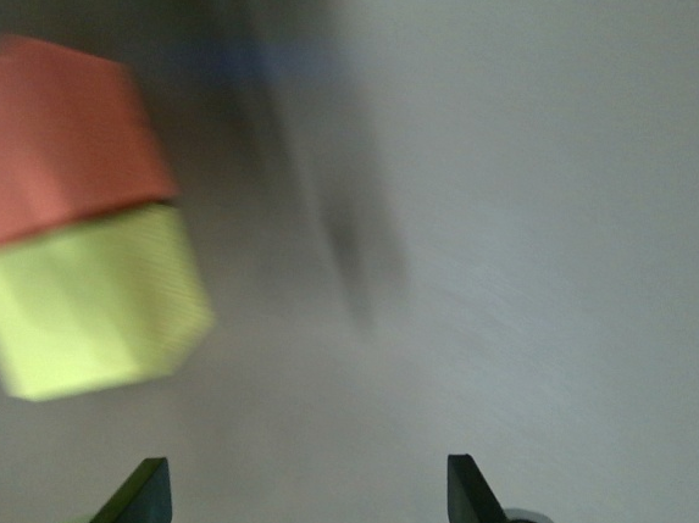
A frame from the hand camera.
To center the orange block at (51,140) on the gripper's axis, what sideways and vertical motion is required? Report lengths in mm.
88 left and 110 up
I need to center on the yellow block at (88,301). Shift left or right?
left
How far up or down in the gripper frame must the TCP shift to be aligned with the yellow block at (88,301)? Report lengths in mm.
53 up
